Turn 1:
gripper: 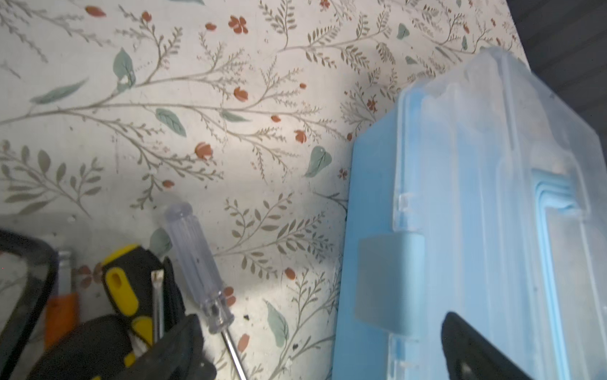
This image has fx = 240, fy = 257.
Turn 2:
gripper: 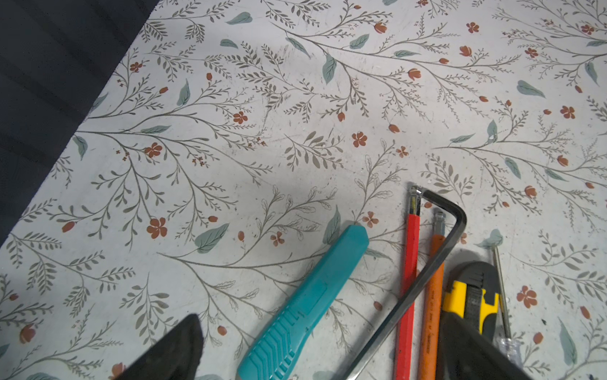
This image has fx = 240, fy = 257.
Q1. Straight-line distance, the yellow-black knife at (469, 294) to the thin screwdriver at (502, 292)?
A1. 1.6 in

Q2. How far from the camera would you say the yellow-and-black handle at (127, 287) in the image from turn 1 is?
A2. 4.9 in

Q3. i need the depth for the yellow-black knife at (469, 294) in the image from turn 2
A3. 7.3 in

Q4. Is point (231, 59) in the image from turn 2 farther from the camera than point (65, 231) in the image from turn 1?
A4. Yes

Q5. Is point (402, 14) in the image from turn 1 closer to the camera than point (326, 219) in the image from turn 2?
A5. No

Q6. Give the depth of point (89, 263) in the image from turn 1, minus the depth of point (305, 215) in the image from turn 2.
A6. -3.5 in

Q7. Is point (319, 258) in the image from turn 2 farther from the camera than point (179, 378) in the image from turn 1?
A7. Yes

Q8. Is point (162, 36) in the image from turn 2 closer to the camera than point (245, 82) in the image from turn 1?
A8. No

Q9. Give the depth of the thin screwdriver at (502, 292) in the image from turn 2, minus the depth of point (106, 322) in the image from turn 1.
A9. 2.9 in

